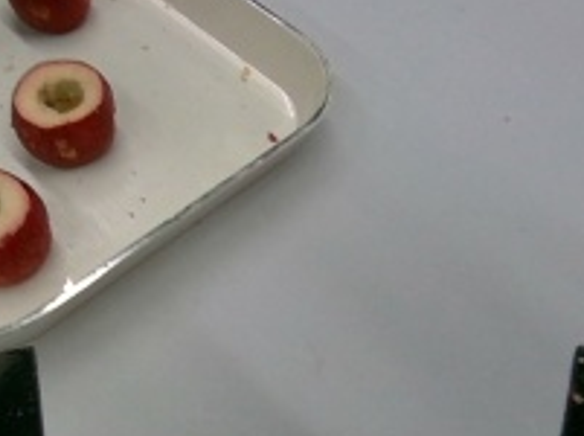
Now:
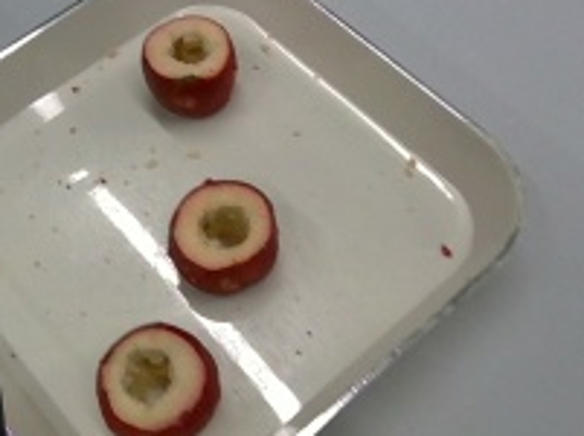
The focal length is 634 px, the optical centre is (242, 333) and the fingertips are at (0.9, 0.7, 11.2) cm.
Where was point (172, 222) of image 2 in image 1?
[14, 92]
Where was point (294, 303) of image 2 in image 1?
[131, 177]
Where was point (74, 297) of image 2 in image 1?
out of view
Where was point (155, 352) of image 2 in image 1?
out of view
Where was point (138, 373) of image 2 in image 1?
out of view
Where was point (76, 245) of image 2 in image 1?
out of view
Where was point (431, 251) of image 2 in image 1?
[259, 137]
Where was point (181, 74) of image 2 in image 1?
out of view
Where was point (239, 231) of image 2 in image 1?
[74, 97]
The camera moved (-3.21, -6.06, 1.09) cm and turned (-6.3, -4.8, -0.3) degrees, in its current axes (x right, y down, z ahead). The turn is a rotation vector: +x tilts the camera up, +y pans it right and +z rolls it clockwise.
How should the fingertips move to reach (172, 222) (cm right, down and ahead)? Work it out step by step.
In image 1: (14, 92)
Lens distortion: small
With the camera's turn undone = (14, 92) rotated by (6.3, 4.8, 0.3) degrees = (64, 15)
Disparity in y = 15 − 222 = -207 px
Pixels from centre = 15 − 333 = -318 px
Depth = (focal length × move down − pixels from centre × move ahead) / disparity = (634 × (-6.06) − (-318) × 1.09) / (-207) = (-3842.04 − (-346.62)) / (-207) = -3495.42 / (-207) = 16.9 cm
Right of the camera = (x − centre x) × depth / focal length = (172 − 242) × 16.9 / 634 = -1.9 cm
Down from the camera = (y − centre y) × depth / focal length = (222 − 333) × 16.9 / 634 = -3.0 cm
Offset = (right, down, depth) − fingertips = (-1.9, -3.0, 16.9) − (0.9, 0.7, 11.2) = (-2.8, -3.7, 5.7) cm
Would closing now pinch that exact spot? no
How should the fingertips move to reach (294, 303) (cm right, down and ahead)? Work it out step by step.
In image 1: (131, 177)
Lens distortion: small
With the camera's turn undone = (131, 177) rotated by (6.3, 4.8, 0.3) degrees = (183, 102)
Disparity in y = 102 − 303 = -201 px
Pixels from centre = 102 − 333 = -231 px
Depth = (focal length × move down − pixels from centre × move ahead) / disparity = (634 × (-6.06) − (-231) × 1.09) / (-201) = (-3842.04 − (-251.79)) / (-201) = -3590.25 / (-201) = 17.9 cm
Right of the camera = (x − centre x) × depth / focal length = (294 − 242) × 17.9 / 634 = 1.5 cm
Down from the camera = (y − centre y) × depth / focal length = (303 − 333) × 17.9 / 634 = -0.8 cm
Offset = (right, down, depth) − fingertips = (1.5, -0.8, 17.9) − (0.9, 0.7, 11.2) = (0.6, -1.5, 6.7) cm
Would closing now pinch that exact spot? no
